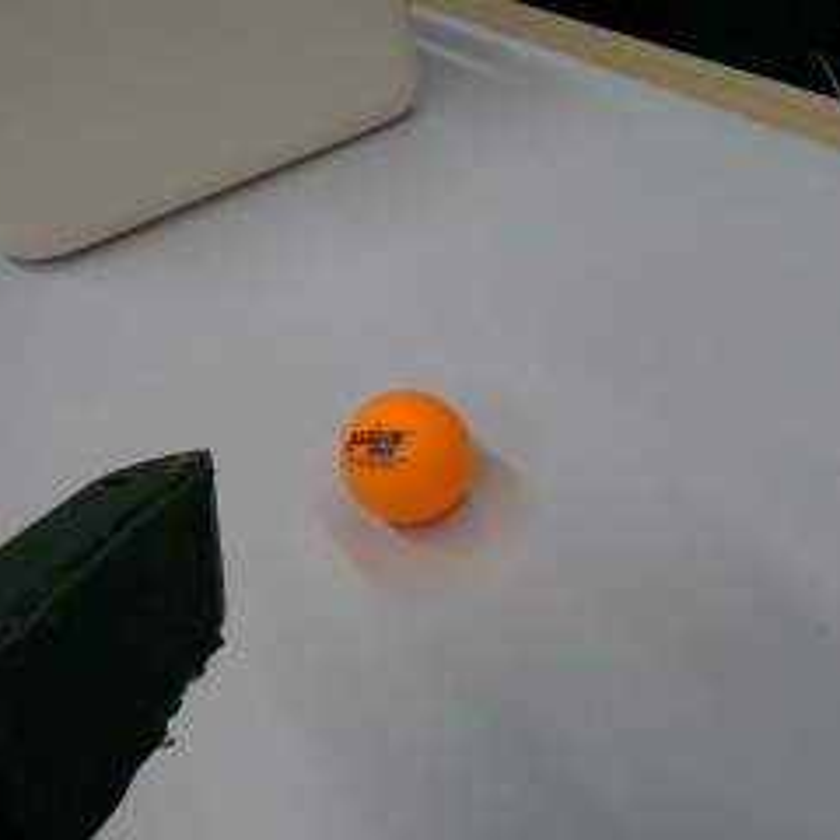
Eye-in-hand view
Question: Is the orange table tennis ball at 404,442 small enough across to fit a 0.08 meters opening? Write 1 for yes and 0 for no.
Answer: 1

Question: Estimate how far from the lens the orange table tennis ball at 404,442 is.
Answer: 21.4 centimeters

